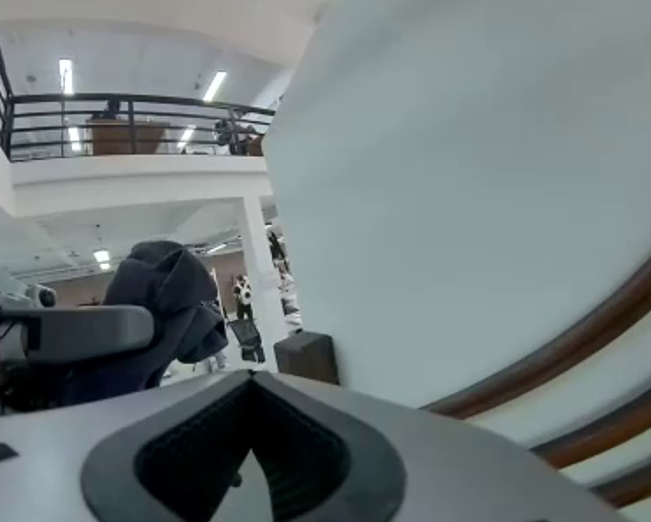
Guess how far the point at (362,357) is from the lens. 3 feet.
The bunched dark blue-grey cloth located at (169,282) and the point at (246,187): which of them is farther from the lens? The point at (246,187).
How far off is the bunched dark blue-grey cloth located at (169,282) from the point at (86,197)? 8 feet.
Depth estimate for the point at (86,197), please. 6 feet.
